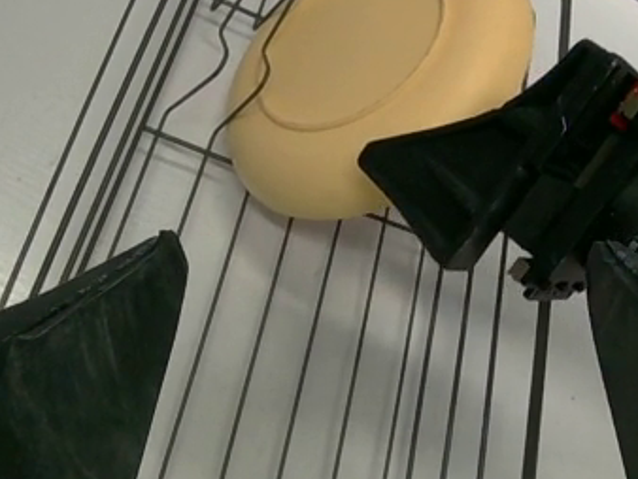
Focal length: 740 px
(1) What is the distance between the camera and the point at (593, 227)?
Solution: Around 279 mm
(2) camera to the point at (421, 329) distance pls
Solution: Around 493 mm
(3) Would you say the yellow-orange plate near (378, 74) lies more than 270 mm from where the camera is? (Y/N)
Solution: Y
